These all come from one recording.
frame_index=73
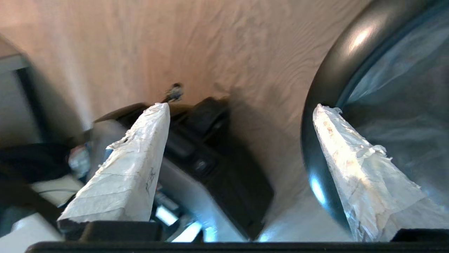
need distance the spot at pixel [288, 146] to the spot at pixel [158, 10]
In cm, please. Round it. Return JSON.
{"estimate_cm": 47}
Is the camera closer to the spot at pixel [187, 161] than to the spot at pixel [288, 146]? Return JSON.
{"estimate": true}
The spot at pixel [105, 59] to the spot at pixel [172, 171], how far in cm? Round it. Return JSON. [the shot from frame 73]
{"estimate_cm": 59}
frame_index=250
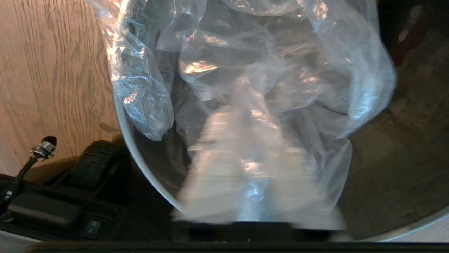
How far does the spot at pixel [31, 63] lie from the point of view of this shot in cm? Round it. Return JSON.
{"estimate_cm": 46}
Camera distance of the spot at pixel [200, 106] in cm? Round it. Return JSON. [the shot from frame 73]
{"estimate_cm": 53}
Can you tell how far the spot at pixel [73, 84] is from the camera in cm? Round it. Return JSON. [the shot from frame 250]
{"estimate_cm": 47}
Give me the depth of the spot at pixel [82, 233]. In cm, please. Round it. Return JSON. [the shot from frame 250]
{"estimate_cm": 33}
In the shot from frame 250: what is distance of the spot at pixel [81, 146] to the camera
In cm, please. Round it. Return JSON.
{"estimate_cm": 55}
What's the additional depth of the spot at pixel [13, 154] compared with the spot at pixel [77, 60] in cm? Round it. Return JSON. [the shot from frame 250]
{"estimate_cm": 16}
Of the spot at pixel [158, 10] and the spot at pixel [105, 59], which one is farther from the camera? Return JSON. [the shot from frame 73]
{"estimate": "spot at pixel [105, 59]"}
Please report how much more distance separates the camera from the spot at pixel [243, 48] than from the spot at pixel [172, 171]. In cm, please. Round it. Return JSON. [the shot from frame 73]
{"estimate_cm": 9}
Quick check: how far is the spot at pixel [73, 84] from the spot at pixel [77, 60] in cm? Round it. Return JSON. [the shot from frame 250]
{"estimate_cm": 6}
